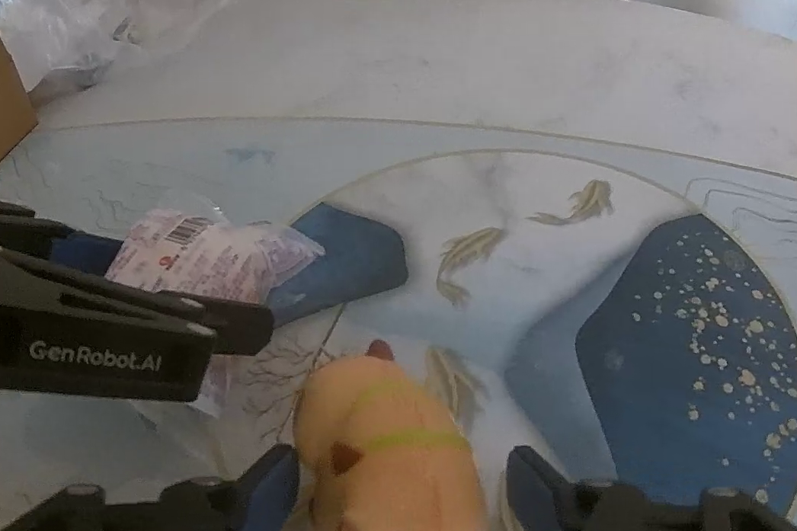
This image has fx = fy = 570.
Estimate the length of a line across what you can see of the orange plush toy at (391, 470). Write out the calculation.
Real size ≈ 3.7 cm
Edges: (315, 480), (474, 461)
Apparent size = √((474 − 315)² + (480 − 461)²) = 160 px
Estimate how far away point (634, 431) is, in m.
0.185
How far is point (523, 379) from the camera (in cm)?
20.2
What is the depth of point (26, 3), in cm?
34.7
